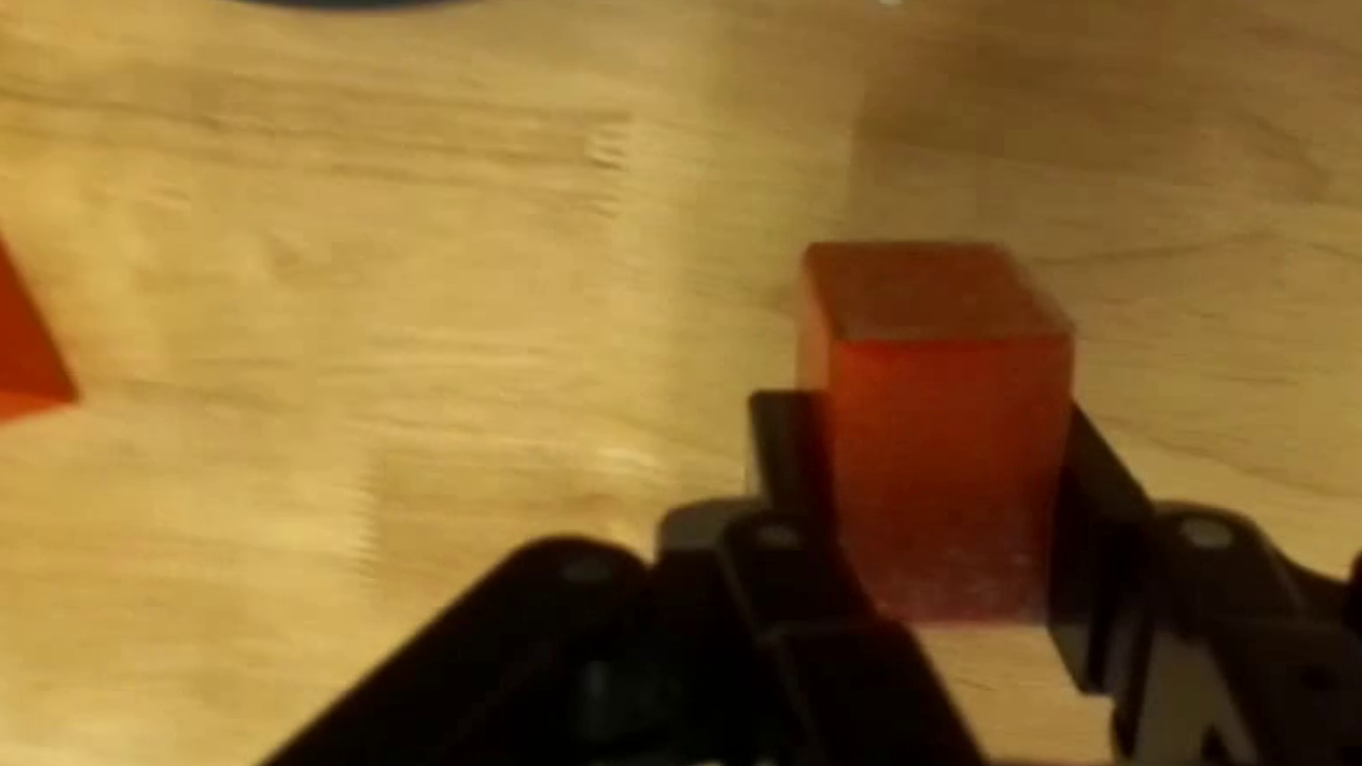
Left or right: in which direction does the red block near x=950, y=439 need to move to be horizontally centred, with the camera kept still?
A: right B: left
B

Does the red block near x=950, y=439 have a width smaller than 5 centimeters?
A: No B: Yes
B

